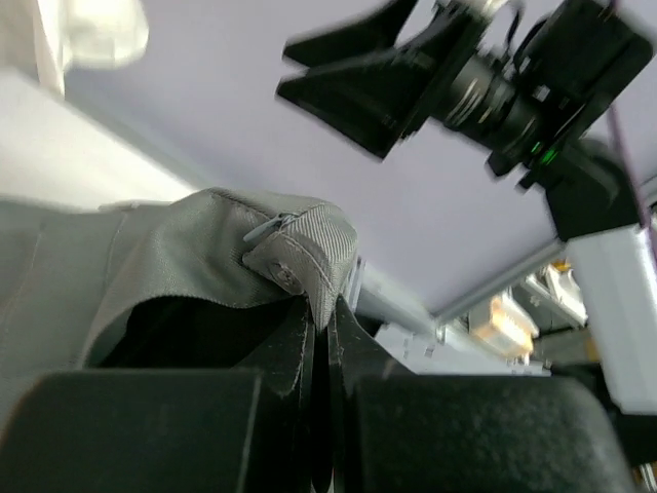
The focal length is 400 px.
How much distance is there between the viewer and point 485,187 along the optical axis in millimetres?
676

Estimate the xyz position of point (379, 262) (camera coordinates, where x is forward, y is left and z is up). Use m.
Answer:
(0.819, -0.100, -0.025)

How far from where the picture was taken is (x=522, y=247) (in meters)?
0.731

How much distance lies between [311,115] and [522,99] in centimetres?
15.9

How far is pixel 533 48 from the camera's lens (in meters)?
0.283

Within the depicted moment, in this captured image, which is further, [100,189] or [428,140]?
[428,140]

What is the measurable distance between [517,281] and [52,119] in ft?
2.677

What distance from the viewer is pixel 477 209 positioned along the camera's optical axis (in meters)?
0.703

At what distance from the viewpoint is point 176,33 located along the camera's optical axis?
0.616m

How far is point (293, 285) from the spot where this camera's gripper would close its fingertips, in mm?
26

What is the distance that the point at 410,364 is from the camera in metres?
0.443

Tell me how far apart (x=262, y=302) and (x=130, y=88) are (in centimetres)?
70.7

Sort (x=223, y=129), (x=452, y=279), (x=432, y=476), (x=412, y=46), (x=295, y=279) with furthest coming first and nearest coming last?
(x=452, y=279)
(x=223, y=129)
(x=412, y=46)
(x=295, y=279)
(x=432, y=476)

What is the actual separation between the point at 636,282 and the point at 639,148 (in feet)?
1.360

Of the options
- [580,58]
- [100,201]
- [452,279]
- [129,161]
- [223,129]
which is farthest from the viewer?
[452,279]

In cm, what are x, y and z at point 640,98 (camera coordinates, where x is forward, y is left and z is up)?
(56.8, -44.5, 21.8)

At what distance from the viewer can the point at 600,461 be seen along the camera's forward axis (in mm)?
30

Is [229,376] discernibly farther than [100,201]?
No

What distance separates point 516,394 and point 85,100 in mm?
824

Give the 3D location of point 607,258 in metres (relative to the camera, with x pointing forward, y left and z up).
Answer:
(0.305, -0.213, -0.006)

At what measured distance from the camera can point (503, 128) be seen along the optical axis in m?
0.298

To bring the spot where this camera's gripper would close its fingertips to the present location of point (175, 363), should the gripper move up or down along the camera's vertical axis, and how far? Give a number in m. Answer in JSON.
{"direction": "down", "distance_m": 0.021}

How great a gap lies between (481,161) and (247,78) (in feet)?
1.318

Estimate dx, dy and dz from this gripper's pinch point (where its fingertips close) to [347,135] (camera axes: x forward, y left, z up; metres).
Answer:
(0.116, -0.013, 0.095)

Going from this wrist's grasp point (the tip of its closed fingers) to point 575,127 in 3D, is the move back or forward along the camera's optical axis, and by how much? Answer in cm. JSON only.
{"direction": "forward", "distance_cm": 13.6}

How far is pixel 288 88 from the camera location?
0.250 meters

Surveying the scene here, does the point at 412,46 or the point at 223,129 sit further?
the point at 223,129
